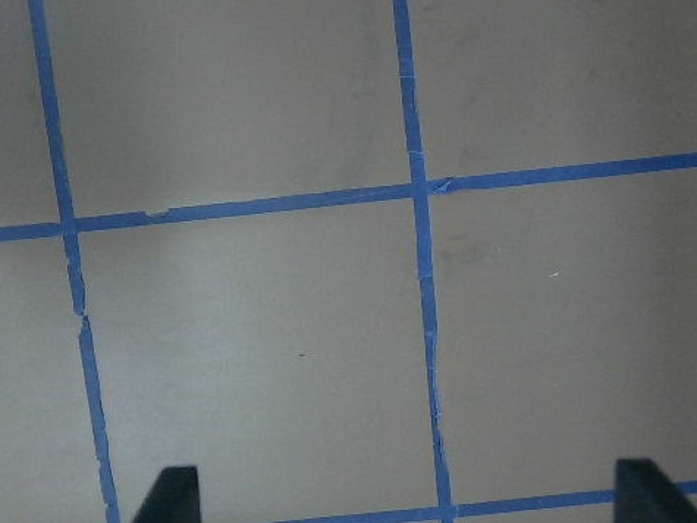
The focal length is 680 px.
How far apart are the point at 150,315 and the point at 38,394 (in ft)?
0.331

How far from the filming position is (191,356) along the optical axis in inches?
19.22

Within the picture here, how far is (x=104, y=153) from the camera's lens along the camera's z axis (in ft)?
1.525

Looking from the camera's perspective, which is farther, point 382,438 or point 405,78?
point 382,438

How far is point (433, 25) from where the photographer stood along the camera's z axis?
45.0 cm

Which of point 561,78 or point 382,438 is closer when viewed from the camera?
point 561,78

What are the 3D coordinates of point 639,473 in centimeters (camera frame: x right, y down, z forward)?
(5.8, 4.2, 13.7)

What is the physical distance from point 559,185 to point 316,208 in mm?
169

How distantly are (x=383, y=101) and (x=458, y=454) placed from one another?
259mm

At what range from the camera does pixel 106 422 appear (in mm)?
497

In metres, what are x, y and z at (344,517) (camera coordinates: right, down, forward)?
(-0.003, 0.189, 0.509)

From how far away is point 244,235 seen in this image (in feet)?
1.555

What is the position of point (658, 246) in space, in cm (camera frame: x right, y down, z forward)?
(21.6, -1.0, 47.5)

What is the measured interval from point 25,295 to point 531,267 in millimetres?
356

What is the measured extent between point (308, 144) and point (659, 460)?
13.46 inches

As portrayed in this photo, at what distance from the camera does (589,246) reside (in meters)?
0.475

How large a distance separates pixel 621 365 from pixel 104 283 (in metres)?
0.371

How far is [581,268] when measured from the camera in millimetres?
477

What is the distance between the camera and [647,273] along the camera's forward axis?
47.8 centimetres

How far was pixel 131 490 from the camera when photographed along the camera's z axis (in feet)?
1.657
